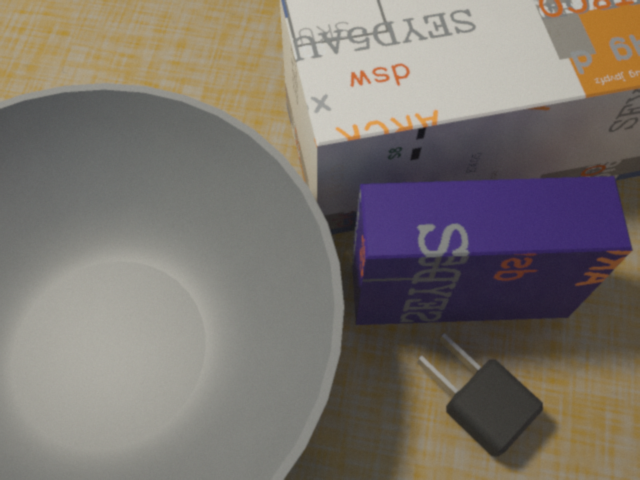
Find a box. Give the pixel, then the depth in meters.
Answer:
(484, 248), 0.228 meters

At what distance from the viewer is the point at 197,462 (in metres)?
0.25

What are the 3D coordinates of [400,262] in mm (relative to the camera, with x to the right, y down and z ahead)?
(26, 7, 230)

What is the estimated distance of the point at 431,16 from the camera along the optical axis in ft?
0.86

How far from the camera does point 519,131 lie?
0.847ft

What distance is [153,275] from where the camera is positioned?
29.1 cm

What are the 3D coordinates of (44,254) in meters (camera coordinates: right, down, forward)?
(-0.112, 0.006, 0.292)

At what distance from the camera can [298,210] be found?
0.841 ft

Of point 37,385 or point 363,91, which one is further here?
point 37,385

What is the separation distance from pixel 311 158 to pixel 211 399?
0.10 meters

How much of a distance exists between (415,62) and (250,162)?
7.0cm

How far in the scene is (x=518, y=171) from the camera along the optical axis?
11.29 inches

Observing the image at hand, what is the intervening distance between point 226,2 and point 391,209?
0.18 meters

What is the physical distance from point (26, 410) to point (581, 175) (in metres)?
0.24

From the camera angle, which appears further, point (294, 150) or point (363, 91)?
point (294, 150)

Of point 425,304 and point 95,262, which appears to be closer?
point 425,304

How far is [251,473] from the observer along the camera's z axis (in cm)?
22.9

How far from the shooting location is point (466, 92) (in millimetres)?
247
